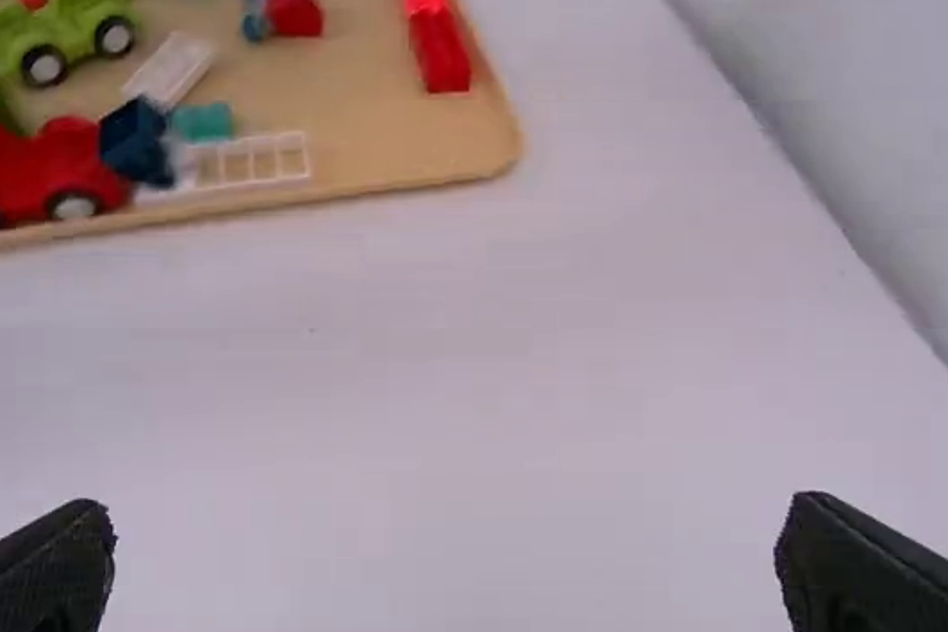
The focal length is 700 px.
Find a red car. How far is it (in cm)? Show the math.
Location: (25, 172)
Edge pixels: (23, 136), (28, 224)
Size in the image = √((28 − 23)² + (224 − 136)²) = 88 px
True size ≈ 4.7 cm
Depth = focal length × true size / size in the image = 700 × 4.7 / 88 = 37.4 cm
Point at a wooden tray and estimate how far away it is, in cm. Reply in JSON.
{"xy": [375, 163], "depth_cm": 43.0}
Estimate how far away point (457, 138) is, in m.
0.45
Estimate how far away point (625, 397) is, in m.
0.35
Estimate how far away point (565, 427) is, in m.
0.34
